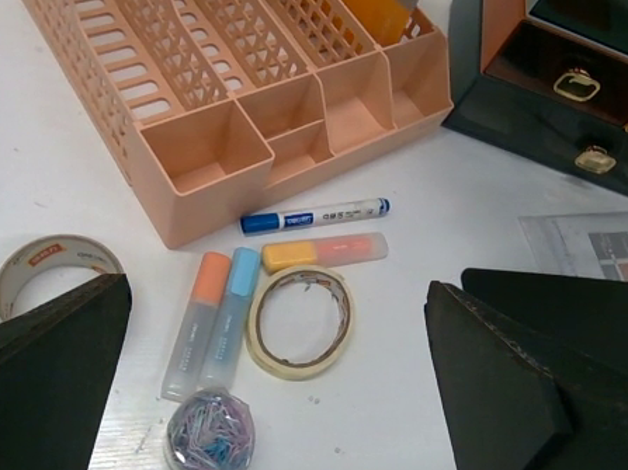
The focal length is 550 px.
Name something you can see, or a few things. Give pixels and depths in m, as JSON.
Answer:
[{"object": "paperclip tub", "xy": [212, 435], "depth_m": 0.354}, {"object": "blue marker", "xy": [314, 218], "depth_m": 0.491}]

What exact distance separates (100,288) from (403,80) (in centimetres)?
51.4

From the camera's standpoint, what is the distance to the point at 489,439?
102 millimetres

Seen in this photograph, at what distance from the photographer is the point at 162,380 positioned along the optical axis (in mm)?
400

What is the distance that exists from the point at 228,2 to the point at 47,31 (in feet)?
0.568

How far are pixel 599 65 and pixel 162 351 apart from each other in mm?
456

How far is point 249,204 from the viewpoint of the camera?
0.461 metres

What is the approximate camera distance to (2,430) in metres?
0.087

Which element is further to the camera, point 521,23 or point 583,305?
point 583,305

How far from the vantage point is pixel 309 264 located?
1.537ft

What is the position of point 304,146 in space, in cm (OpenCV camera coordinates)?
(-0.9, -7.9, 49.2)

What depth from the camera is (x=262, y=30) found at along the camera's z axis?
1.685ft

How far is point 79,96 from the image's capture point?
1.592 feet

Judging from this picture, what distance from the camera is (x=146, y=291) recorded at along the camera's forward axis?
428mm

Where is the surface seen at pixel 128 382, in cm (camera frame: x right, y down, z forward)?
(-13.4, 10.6, 39.4)

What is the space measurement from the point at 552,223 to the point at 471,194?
0.096 meters

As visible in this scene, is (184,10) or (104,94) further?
(184,10)

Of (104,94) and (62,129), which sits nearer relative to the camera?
(104,94)
